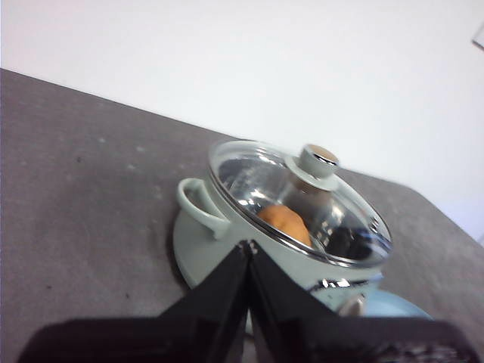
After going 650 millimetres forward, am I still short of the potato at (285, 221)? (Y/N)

N

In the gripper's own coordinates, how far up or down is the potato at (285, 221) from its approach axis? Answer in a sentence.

Shift 120 millimetres down.

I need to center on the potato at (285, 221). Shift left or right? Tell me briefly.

Right, that's it.

